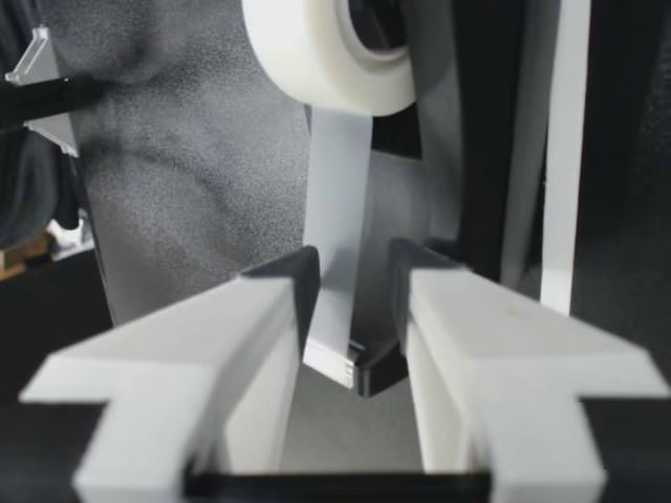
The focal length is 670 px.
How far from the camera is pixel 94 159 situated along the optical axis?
0.384 m

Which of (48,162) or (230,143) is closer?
(230,143)

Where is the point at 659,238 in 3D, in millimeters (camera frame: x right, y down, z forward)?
(81, -6, 165)

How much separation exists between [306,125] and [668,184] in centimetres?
12.8

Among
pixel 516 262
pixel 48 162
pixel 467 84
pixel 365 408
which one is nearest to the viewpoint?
pixel 467 84

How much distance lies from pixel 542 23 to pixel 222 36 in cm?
14.5

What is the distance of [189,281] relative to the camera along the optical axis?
35.1cm

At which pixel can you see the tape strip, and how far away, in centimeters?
(338, 209), 16.2 centimeters

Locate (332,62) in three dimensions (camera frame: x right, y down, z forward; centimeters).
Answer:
(0.0, -4.1, 13.8)

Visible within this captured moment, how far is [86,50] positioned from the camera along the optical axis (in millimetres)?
348

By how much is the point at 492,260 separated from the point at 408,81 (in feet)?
0.165

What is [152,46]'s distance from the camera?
30.1 cm

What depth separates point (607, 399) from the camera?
60 millimetres

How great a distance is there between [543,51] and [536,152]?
0.085 feet

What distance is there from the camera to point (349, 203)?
15.9 centimetres

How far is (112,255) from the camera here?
41.1 centimetres

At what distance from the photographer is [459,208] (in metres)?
0.155

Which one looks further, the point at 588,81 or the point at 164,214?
the point at 164,214
